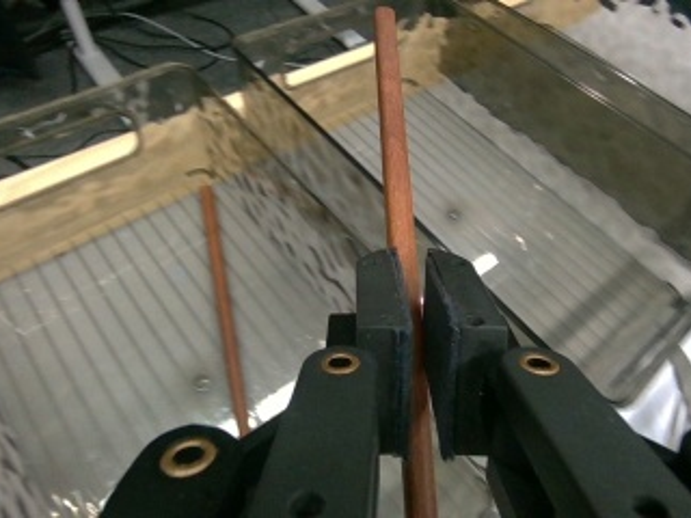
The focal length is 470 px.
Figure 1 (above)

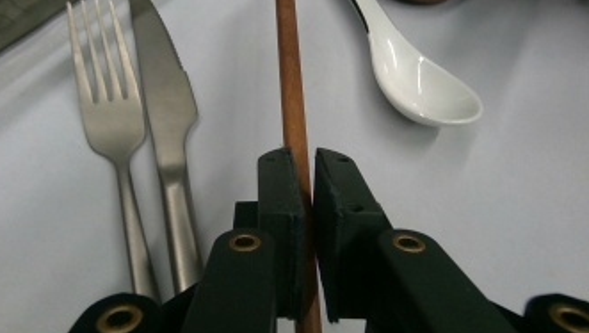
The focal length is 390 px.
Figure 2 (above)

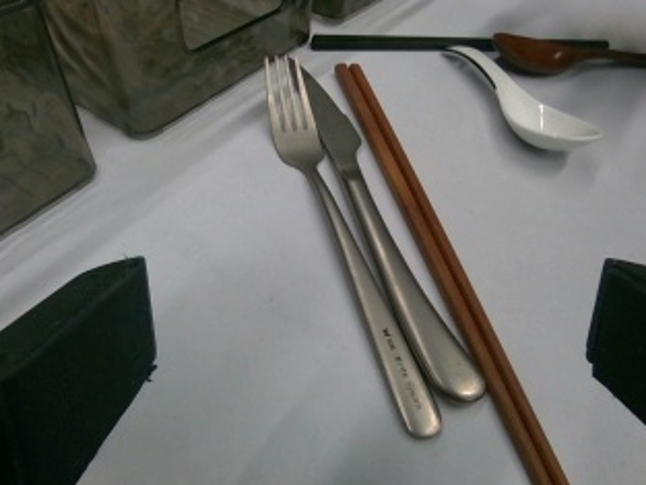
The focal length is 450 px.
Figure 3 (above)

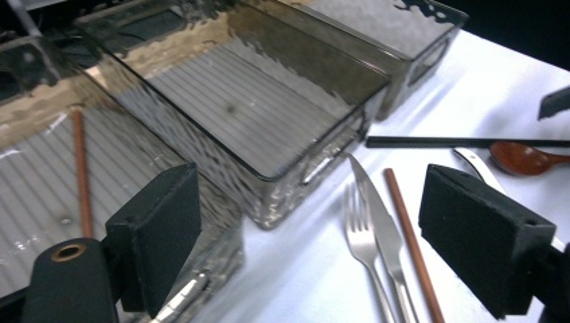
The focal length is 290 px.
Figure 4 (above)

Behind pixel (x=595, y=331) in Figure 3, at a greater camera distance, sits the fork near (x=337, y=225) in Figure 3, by 0.111 metres.
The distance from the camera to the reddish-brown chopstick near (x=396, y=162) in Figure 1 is 0.120 metres.
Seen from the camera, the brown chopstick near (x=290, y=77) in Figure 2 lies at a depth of 0.120 metres.
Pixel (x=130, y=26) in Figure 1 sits 1.533 metres from the camera.
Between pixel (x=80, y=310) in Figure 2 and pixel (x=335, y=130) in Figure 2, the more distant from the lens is pixel (x=335, y=130) in Figure 2.
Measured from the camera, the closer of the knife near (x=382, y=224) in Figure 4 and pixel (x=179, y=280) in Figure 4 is pixel (x=179, y=280) in Figure 4.
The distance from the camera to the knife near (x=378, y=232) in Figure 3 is 0.189 metres.
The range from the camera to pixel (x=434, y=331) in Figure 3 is 0.163 metres.
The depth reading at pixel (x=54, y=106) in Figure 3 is 0.169 metres.
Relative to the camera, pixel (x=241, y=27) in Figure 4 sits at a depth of 0.366 metres.
